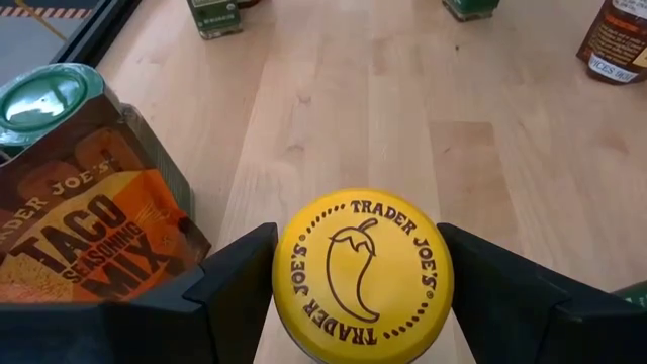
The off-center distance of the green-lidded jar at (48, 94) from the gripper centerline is 12 cm left.
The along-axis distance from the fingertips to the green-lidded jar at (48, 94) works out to 4 cm.
